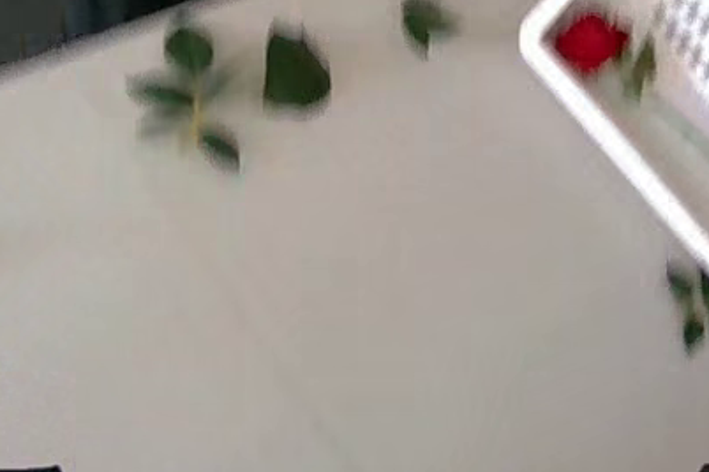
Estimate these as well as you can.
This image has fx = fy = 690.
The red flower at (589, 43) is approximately 2.6 inches in width.
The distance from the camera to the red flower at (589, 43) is 31.3 inches.
